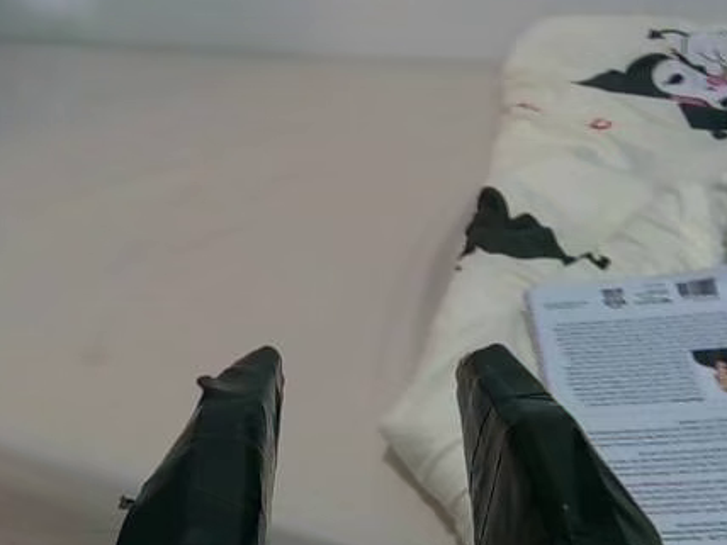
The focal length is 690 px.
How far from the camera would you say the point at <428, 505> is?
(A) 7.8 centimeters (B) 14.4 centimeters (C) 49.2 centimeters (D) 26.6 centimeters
C
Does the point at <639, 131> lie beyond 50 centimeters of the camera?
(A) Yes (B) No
A
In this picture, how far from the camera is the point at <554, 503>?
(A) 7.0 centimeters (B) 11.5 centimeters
A
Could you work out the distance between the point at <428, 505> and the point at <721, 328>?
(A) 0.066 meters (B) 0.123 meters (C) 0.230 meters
C
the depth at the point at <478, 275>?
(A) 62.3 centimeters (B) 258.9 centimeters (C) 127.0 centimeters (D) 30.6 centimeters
A
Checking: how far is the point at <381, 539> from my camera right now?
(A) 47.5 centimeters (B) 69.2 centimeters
A
